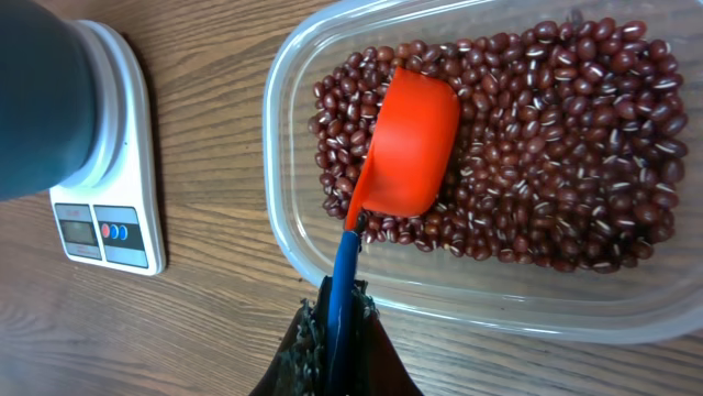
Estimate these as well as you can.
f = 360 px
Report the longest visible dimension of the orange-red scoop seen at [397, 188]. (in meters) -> 0.058 m
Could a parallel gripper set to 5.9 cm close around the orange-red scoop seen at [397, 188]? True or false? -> true
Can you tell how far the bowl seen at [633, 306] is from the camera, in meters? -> 0.157 m
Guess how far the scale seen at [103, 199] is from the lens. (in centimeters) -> 31.3 cm
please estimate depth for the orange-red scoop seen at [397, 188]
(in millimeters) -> 143 mm
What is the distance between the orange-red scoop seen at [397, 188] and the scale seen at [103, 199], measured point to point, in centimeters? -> 29.1 cm
